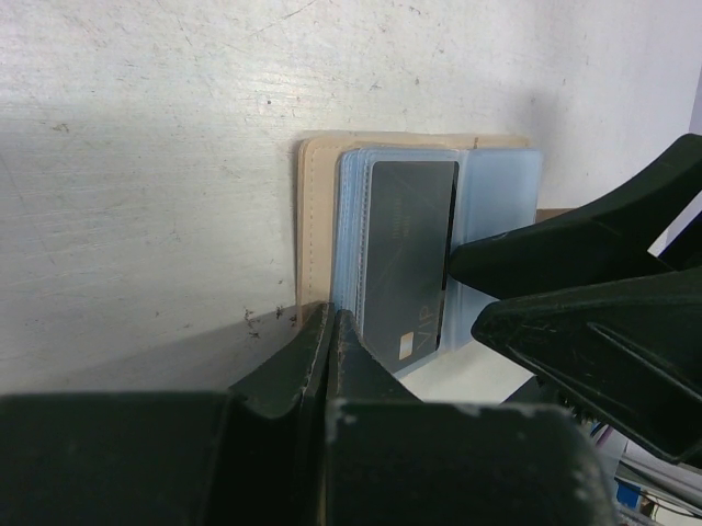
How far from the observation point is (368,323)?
159 mm

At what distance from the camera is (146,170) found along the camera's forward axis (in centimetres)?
10.4

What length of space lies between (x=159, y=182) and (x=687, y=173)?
0.198 meters

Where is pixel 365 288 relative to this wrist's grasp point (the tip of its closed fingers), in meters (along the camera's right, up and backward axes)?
(0.011, 0.010, -0.005)

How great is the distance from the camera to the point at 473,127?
7.88 inches

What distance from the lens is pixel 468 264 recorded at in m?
0.189

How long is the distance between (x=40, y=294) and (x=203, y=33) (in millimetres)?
73

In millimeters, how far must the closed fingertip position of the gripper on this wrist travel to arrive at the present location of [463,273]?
70

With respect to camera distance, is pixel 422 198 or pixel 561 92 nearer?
pixel 422 198

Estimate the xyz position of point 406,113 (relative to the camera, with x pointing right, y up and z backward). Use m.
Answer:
(0.022, 0.059, -0.165)

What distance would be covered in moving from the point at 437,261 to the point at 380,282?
0.116 feet

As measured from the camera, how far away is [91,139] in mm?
94

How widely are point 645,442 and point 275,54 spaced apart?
0.556ft

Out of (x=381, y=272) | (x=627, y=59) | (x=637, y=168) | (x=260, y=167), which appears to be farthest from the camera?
(x=637, y=168)

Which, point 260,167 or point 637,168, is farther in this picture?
point 637,168

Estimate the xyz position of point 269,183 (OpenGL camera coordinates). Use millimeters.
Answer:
(-24, 25, -129)

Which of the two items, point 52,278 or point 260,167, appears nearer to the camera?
point 52,278

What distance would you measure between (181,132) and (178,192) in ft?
0.049

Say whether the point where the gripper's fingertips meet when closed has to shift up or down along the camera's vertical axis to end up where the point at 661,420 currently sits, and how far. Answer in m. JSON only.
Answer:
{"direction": "down", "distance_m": 0.034}

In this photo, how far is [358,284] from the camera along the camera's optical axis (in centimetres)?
15.2

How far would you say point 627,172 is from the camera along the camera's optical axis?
0.397m

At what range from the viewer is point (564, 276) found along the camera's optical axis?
192mm

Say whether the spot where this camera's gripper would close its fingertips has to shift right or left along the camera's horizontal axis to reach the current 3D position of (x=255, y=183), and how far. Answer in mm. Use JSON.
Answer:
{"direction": "left", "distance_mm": 22}

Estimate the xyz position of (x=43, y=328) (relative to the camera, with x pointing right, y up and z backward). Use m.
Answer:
(-0.068, -0.013, -0.095)

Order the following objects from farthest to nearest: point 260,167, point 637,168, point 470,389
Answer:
1. point 637,168
2. point 470,389
3. point 260,167

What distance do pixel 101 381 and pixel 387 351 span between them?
10.0 centimetres

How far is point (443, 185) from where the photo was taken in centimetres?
17.3
